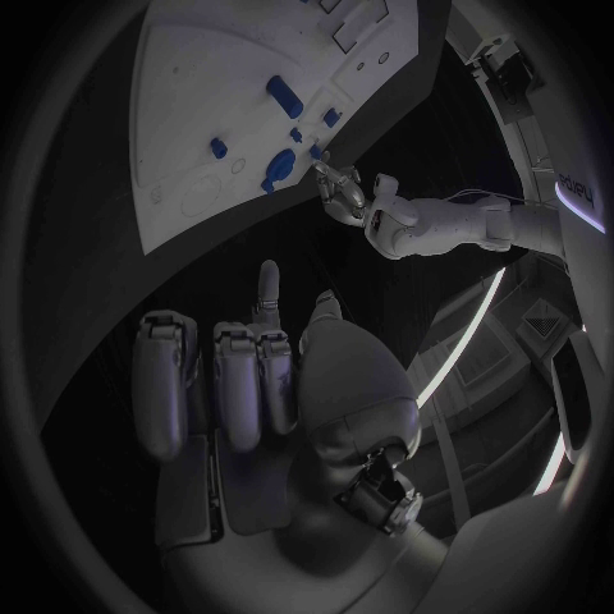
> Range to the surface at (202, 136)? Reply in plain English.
Its depth is about 4.3 inches.
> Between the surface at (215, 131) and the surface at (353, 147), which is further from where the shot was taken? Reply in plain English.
The more distant is the surface at (353, 147).
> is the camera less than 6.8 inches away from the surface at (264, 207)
No
